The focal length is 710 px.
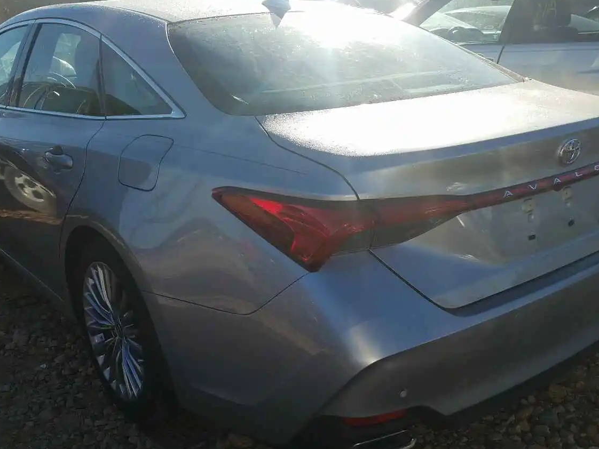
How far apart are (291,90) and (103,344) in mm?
1299

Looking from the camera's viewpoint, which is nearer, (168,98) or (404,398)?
(404,398)

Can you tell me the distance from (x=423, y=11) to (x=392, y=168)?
11.8ft

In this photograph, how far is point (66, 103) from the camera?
3050mm

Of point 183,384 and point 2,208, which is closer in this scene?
point 183,384

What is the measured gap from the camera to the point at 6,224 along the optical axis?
3.56m

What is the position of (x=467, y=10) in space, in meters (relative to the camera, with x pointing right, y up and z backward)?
(1.29, 1.65, -5.64)

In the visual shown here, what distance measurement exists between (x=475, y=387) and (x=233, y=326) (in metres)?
0.71

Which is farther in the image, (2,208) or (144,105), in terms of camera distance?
(2,208)

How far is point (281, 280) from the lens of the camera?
1884mm

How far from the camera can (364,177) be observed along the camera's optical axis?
1.83 m

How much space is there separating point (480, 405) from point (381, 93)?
1.11m

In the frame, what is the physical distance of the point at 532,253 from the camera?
2.14 m

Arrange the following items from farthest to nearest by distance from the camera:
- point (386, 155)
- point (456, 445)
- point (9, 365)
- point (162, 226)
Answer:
point (9, 365) → point (456, 445) → point (162, 226) → point (386, 155)

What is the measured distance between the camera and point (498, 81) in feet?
9.40

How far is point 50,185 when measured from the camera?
2918 millimetres

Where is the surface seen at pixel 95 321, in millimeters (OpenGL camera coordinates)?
(-839, -399, -2869)

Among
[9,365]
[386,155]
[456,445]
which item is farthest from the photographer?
[9,365]

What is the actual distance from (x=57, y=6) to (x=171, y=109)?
1.41 m

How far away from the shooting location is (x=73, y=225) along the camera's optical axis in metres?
2.77

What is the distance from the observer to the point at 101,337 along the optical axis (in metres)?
2.88

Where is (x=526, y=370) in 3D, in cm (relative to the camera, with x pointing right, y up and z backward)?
(68, -44, -215)

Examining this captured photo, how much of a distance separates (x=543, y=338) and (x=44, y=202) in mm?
2050
